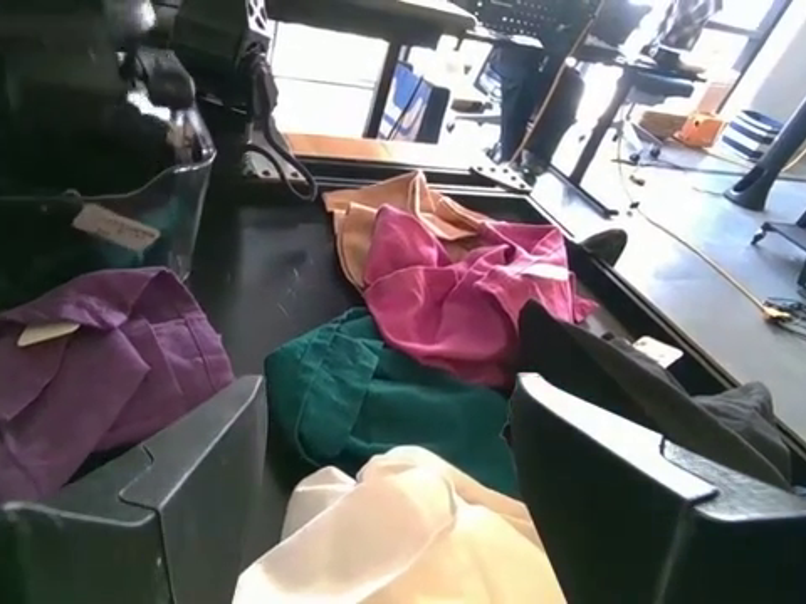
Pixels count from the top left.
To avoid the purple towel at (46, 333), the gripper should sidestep right.
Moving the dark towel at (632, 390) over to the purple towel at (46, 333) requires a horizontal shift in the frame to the left.
